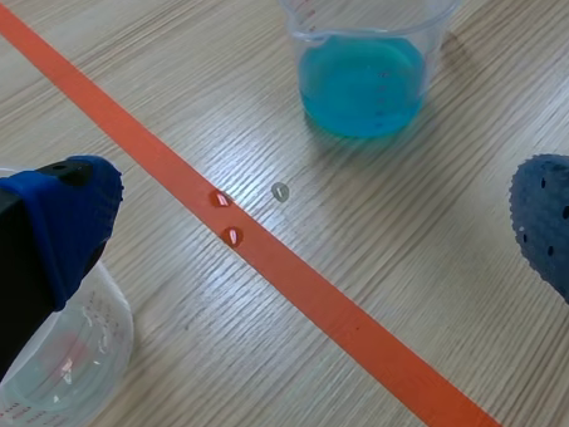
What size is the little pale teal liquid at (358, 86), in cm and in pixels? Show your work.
Physical size ≈ 6.6 cm
Opposite edges: (300, 86), (421, 86)
Apparent size = 421 − 300 = 121 px
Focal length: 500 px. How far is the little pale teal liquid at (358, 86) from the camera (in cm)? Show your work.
Depth = focal length × physical size ÷ apparent size = 500 × 6.6 ÷ 121 = 27.3 cm
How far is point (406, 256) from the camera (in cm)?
24.4
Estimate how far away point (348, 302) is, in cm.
23.2
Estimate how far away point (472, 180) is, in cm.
26.8
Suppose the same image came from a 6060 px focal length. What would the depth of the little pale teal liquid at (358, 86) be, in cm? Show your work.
Depth = focal length × physical size ÷ apparent size = 6060 × 6.6 ÷ 121 = 330.5 cm
